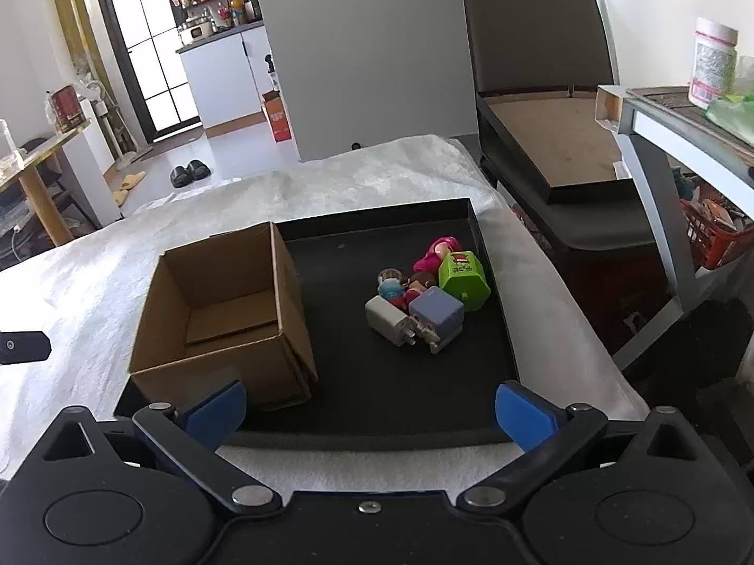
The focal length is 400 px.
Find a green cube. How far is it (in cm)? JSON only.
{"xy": [460, 271], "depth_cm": 38.1}
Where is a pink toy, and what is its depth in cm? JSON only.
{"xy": [443, 246], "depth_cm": 43.8}
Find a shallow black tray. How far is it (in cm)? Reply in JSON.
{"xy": [378, 396], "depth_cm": 34.8}
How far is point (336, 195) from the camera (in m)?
0.64
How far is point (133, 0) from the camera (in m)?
1.98
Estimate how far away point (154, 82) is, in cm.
246.0
